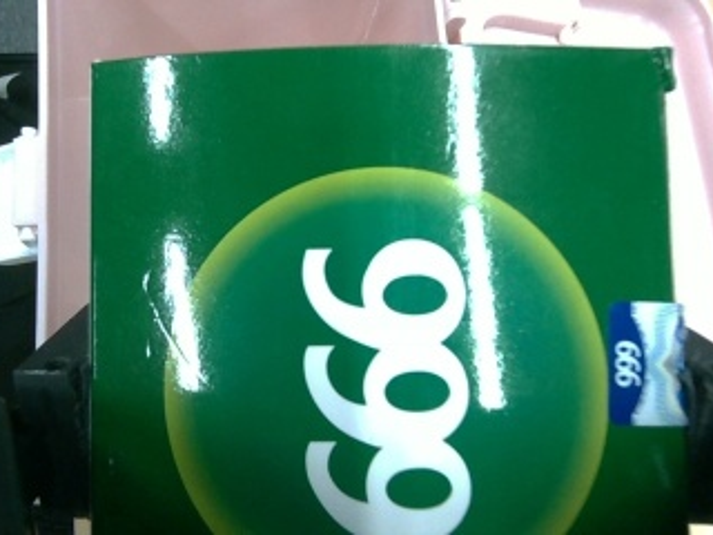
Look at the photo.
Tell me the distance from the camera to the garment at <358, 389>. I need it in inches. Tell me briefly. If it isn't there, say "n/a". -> n/a
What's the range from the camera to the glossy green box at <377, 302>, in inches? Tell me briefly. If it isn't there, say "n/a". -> 2.5 in or so.
